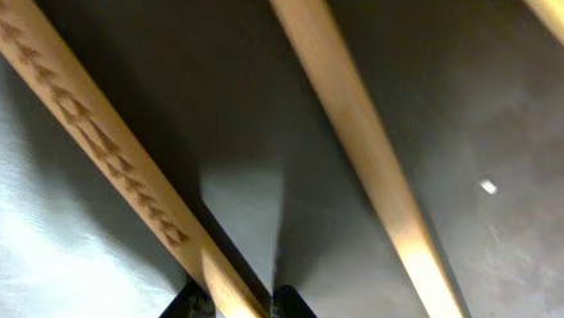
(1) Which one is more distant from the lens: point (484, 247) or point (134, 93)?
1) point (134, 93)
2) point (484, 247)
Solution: 2)
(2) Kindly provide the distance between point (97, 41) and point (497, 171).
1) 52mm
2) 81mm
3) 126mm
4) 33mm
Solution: 2)
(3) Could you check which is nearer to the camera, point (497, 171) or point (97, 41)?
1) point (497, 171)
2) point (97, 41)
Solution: 2)
